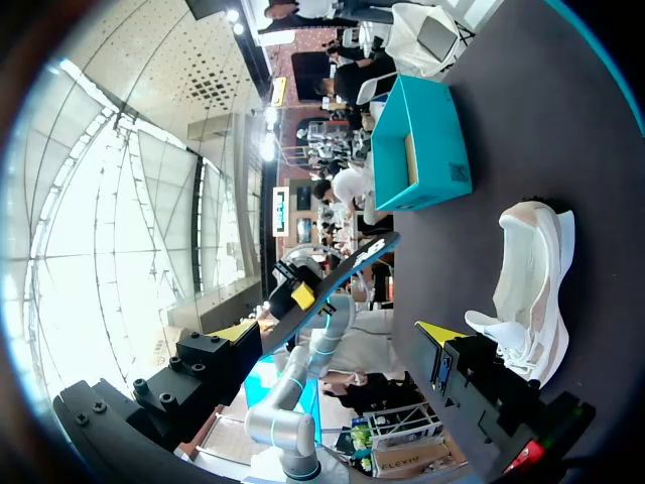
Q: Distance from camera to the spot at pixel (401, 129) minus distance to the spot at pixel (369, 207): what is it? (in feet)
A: -5.8 ft
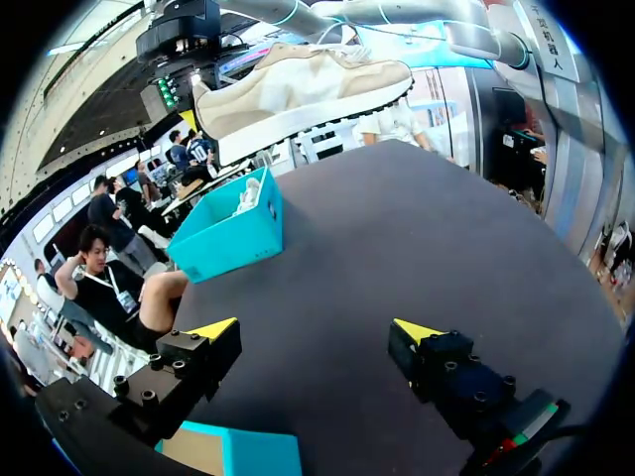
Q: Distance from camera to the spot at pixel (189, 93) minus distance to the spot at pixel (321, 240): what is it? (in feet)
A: -1.1 ft
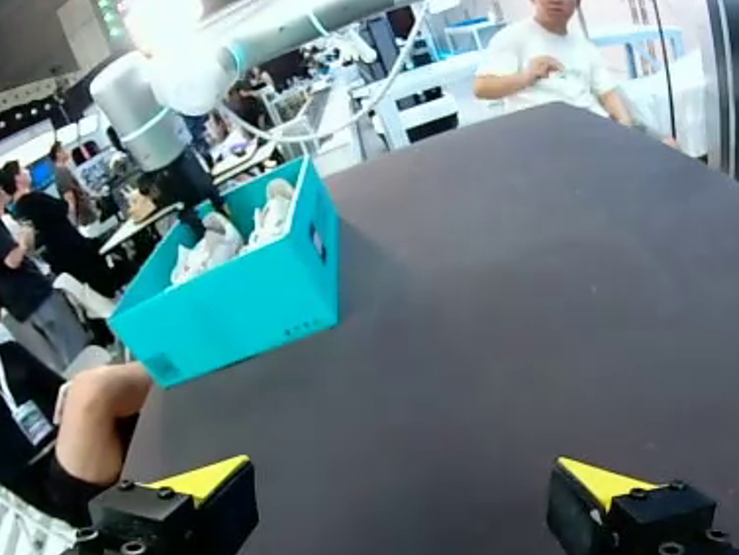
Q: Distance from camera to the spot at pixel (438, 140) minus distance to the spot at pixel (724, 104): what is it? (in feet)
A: -0.8 ft
